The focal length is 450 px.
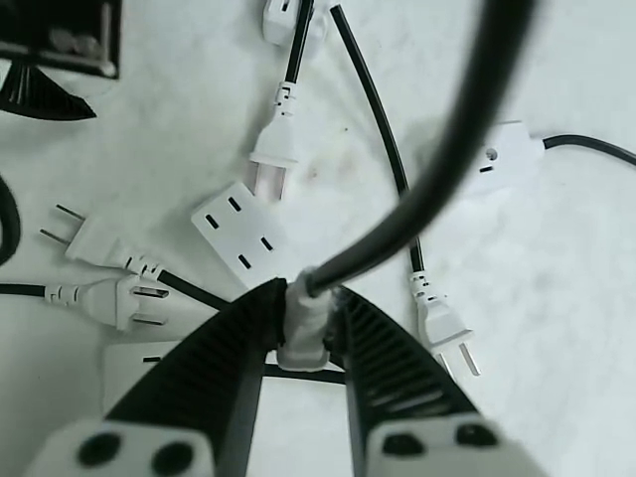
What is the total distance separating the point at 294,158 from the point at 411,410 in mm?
145

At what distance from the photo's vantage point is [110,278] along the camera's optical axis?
19.5cm

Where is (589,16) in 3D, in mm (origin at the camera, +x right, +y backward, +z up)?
(143, -244, 121)

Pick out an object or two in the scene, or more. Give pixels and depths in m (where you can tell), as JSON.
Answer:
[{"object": "socket block", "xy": [519, 159], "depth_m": 0.207}, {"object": "white plug", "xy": [304, 334], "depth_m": 0.124}, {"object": "blurred black cable", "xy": [467, 130]}]

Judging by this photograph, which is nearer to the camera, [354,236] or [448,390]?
[448,390]

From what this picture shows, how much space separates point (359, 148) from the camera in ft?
0.721

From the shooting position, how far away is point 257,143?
204 millimetres

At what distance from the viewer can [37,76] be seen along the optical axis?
0.167 meters

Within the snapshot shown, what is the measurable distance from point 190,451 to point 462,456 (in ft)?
0.144

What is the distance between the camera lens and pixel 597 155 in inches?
9.17

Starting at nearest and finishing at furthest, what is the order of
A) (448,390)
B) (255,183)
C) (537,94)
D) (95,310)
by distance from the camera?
(448,390) → (95,310) → (255,183) → (537,94)

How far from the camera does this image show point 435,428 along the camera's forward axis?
3.08 inches

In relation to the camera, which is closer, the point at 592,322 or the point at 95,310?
the point at 95,310

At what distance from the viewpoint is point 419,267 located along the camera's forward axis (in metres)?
0.212

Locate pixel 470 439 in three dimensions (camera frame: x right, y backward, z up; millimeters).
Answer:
(24, -76, -34)

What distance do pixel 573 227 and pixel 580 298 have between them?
36 millimetres

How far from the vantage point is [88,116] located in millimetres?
198

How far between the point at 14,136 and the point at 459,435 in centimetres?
22.2
